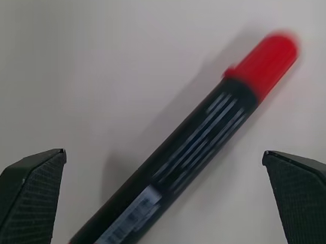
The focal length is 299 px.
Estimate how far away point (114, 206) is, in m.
0.113
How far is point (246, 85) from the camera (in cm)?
11.9
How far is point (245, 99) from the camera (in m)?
0.118
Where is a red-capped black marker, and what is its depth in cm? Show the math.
Pixel: (180, 152)
Edges: (165, 139), (200, 172)
Apparent size = √((200 − 165)² + (172 − 139)²) = 48 px
True size ≈ 1.9 cm
Depth = focal length × true size / apparent size = 299 × 1.9 / 48 = 11.8 cm
